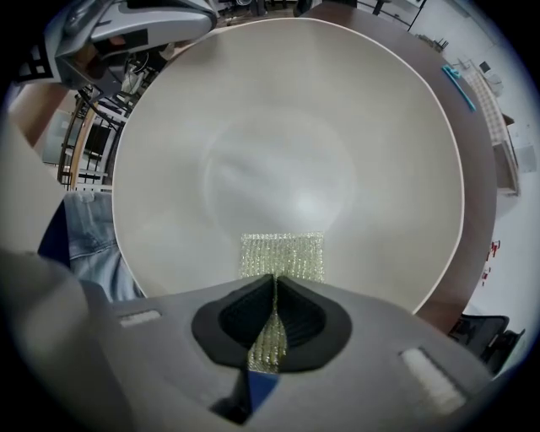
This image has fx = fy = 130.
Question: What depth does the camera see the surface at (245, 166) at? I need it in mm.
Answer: ~128 millimetres

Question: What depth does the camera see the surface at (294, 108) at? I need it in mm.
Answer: ~125 millimetres

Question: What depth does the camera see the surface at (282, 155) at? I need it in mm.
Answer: ~127 millimetres

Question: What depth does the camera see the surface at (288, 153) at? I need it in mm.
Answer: ~127 millimetres

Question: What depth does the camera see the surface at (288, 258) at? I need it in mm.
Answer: ~117 millimetres

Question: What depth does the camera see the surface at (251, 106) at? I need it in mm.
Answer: ~126 millimetres

